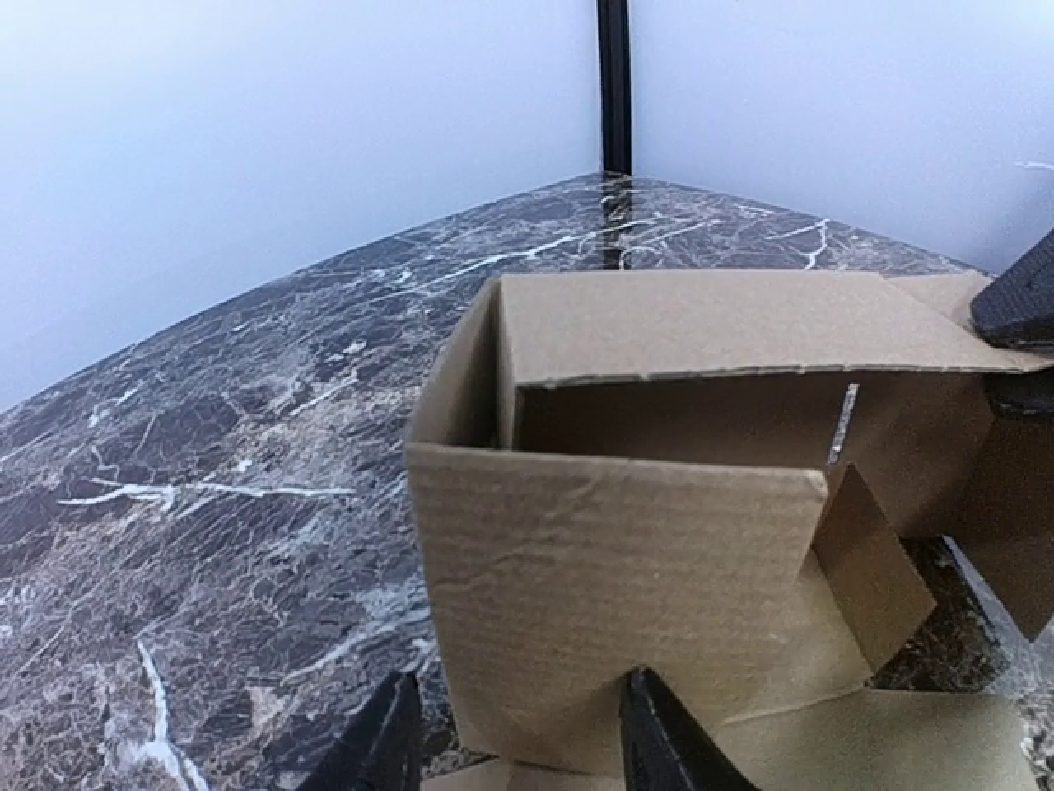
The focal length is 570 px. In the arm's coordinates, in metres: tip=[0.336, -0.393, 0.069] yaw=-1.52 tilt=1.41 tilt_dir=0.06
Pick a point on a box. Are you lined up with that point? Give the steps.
Box: at (646, 486)
Going straight down, the gripper lands at: (538, 786)
Error right in the picture ≈ 0.018 m
Error up in the picture ≈ 0.007 m
Picture right, in the arm's axes = (cos(yaw), sin(yaw)) = (cos(-1.52), sin(-1.52)) = (0.051, -0.999)
Picture up, in the arm's axes = (-sin(yaw), cos(yaw)) = (0.999, 0.051)
Move = error right × picture right + error up × picture up = 0.018 × (0.051, -0.999) + 0.007 × (0.999, 0.051) = (0.008, -0.018) m
New position = tip + move = (0.336, -0.393) + (0.008, -0.018) = (0.344, -0.411) m
Distance to move = √(0.008² + (-0.018)²) = 0.01970 m
Lined up (within 0.02 m)? 0.01970 < 0.02, so yes
